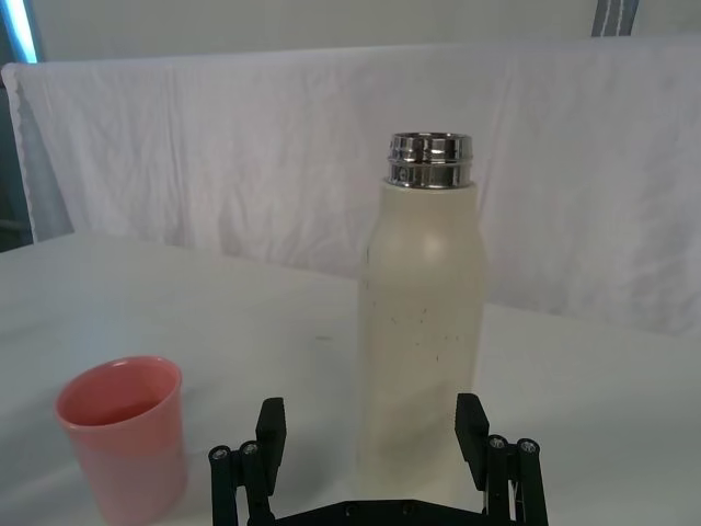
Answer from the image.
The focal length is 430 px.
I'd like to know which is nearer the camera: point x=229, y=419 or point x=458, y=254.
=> Point x=458, y=254.
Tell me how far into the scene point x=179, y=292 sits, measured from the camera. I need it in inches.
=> 23 inches.
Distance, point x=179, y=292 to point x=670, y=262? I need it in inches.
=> 24 inches.
